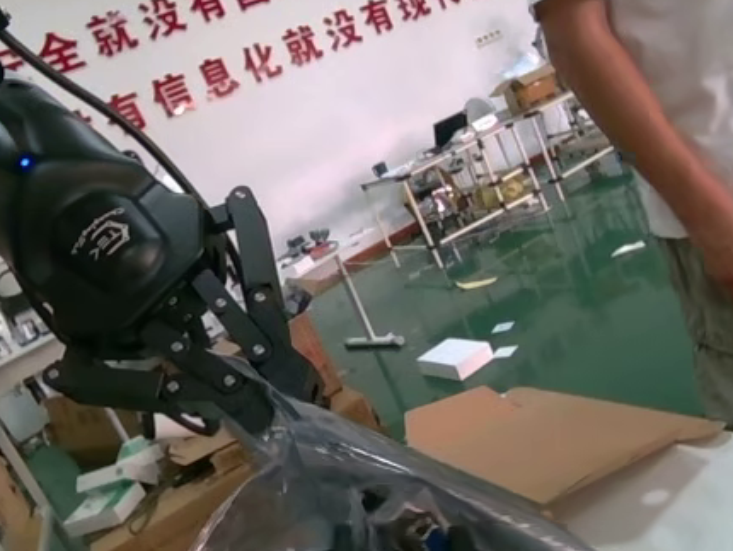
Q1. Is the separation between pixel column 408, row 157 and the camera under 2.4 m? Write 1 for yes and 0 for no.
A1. 0

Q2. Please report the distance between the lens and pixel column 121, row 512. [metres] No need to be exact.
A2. Approx. 1.80 m.

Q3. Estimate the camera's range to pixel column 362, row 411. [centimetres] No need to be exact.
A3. Approx. 190 cm.

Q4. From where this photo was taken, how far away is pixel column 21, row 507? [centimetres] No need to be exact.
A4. Approx. 195 cm.

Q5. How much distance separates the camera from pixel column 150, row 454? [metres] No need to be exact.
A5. Approx. 1.98 m.

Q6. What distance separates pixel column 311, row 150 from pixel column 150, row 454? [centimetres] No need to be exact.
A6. Approx. 357 cm.

